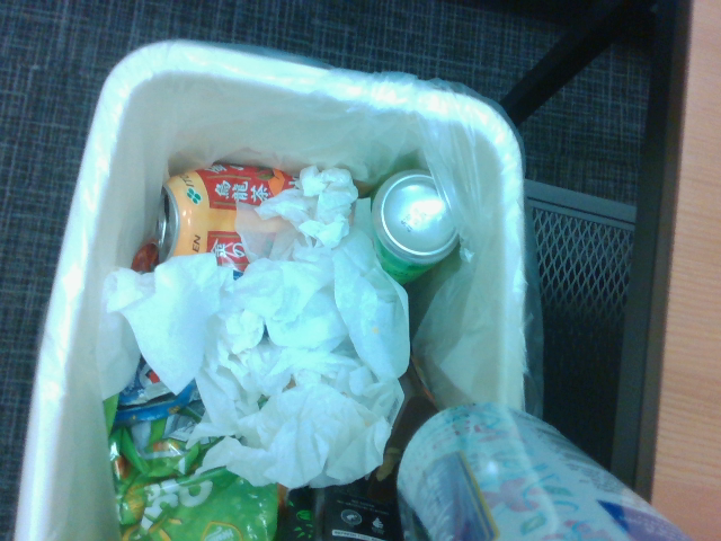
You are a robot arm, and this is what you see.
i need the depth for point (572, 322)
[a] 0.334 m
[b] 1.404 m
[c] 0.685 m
c
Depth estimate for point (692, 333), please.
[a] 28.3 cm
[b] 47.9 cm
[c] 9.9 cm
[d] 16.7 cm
a
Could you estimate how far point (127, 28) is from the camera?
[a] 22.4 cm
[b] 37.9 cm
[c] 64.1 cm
c
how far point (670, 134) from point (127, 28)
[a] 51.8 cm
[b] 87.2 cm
a
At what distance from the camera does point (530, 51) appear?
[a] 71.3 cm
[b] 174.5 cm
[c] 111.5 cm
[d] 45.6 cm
a
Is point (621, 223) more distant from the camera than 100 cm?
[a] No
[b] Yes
a
